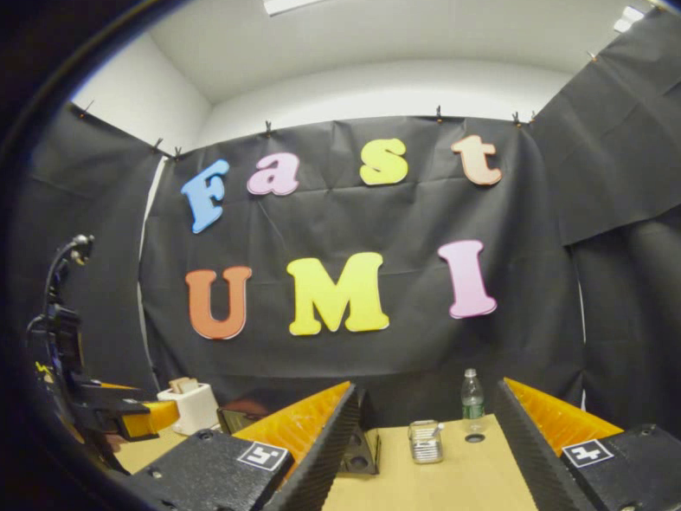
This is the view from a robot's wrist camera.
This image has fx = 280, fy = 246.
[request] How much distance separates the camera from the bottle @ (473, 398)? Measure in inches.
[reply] Somewhere near 24.3 in.
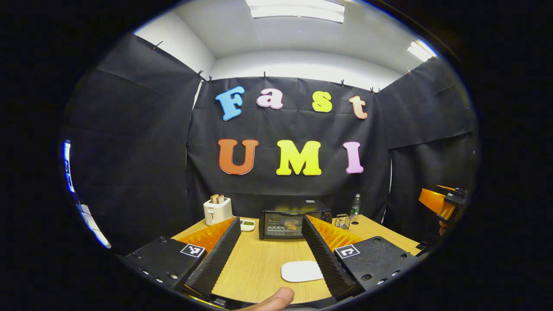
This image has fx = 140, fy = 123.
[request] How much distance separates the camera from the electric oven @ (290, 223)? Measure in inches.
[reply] Somewhere near 22.0 in.
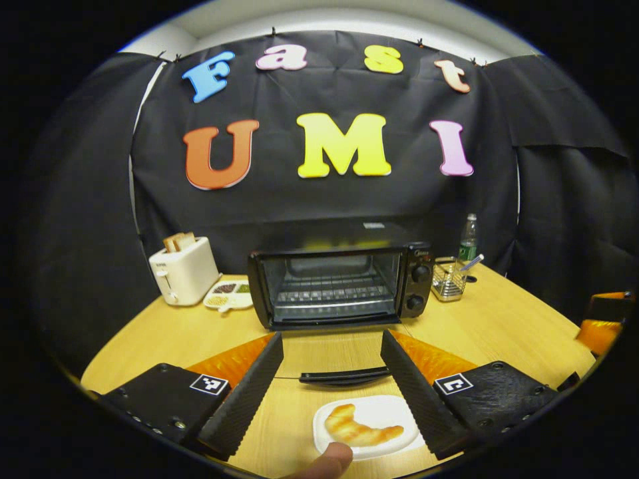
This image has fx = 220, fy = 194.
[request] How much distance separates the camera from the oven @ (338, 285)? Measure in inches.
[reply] Somewhere near 19.4 in.
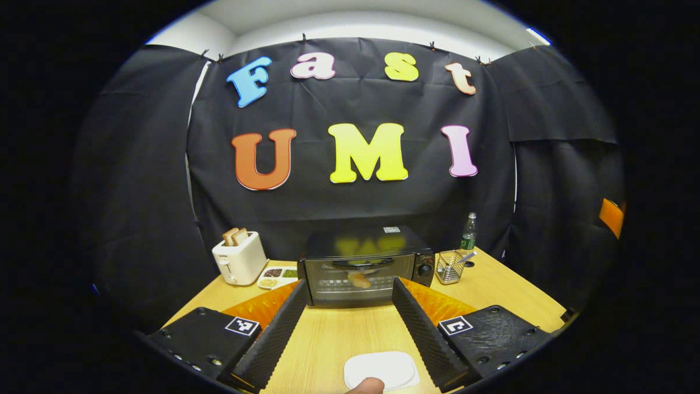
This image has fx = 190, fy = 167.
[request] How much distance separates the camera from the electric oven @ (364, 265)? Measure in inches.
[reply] Somewhere near 14.7 in.
